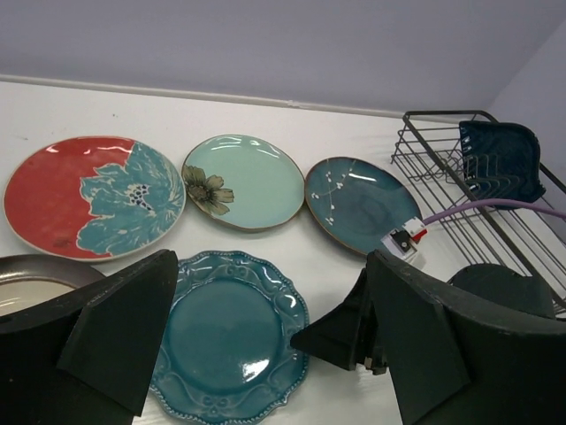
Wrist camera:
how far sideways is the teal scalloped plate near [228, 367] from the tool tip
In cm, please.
Just about 5.8 cm to the left.

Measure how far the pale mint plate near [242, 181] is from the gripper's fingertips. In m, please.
0.419 m, roughly.

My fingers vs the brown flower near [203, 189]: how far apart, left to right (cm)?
It's 11.6 cm to the left.

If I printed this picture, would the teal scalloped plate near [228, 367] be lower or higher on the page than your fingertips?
In the picture, the teal scalloped plate near [228, 367] appears lower than the fingertips.

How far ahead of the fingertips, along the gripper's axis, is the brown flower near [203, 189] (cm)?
I'd say 27.9 cm.

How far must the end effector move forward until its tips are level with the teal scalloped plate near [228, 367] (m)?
That'd be 0.031 m.

